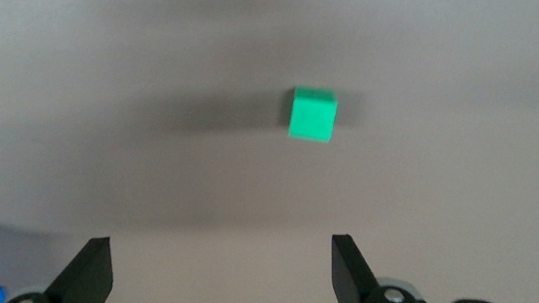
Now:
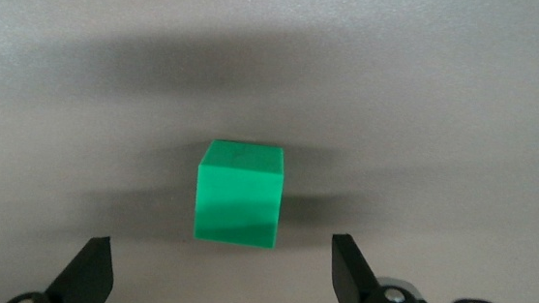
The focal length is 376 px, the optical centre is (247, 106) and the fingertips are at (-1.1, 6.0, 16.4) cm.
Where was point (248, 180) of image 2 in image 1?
[321, 106]
